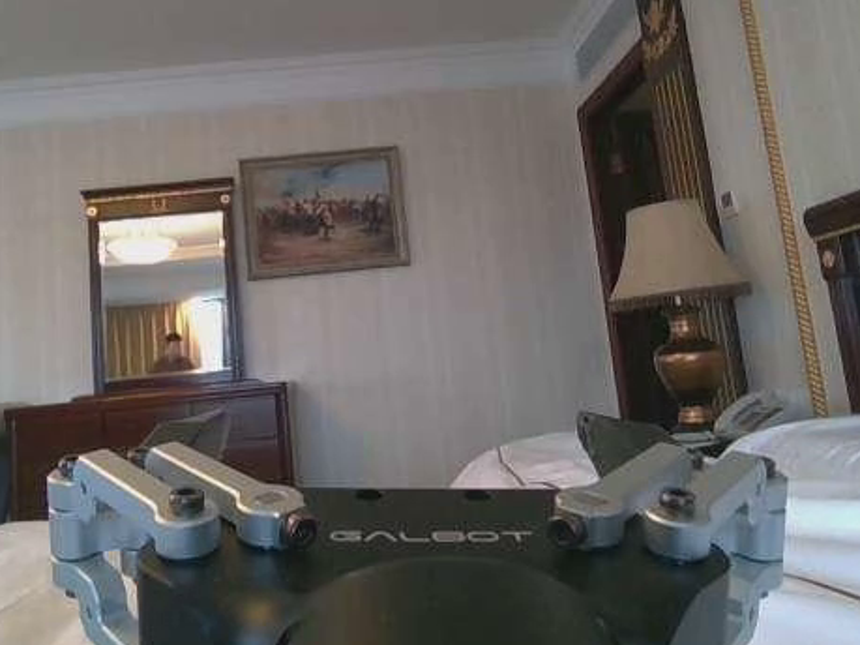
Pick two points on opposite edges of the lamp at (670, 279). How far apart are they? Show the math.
Real size: about 55.0 cm
Opposite edges: (633, 211), (722, 374)
Size in the image = sqrt((722 - 633)^2 + (374 - 211)^2) = 186 px
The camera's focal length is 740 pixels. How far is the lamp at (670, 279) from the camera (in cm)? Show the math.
Distance = focal length * real size / size in the image = 740 * 55.0 / 186 = 218.8 cm
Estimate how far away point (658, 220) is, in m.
2.22
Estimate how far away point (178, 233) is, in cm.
338.4
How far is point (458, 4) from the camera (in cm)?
316.8
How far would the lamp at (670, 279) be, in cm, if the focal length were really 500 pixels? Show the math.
Distance = focal length * real size / size in the image = 500 * 55.0 / 186 = 147.8 cm
